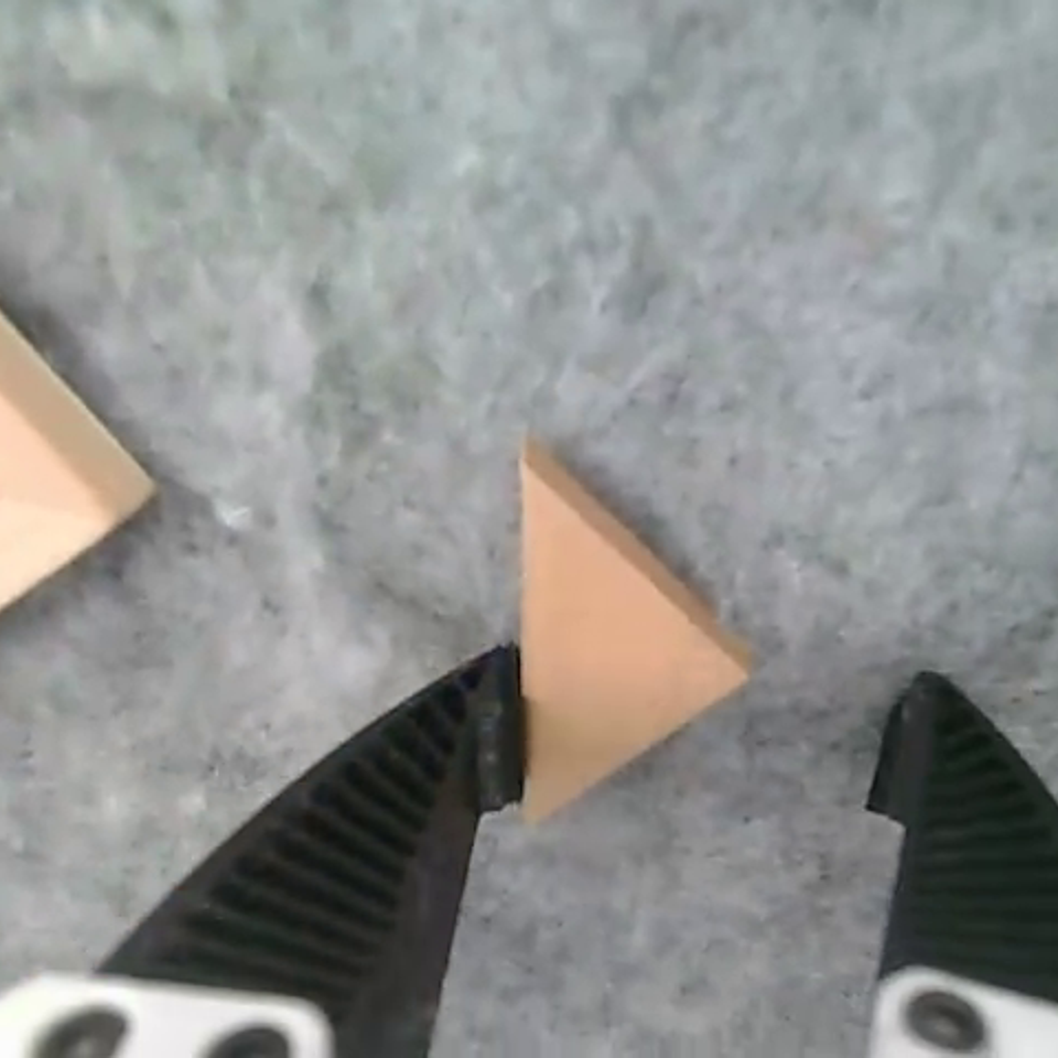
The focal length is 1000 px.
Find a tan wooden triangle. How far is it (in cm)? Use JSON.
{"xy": [613, 640], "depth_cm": 10.8}
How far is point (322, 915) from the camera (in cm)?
8.6
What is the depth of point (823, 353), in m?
0.102
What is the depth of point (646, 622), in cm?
10.7
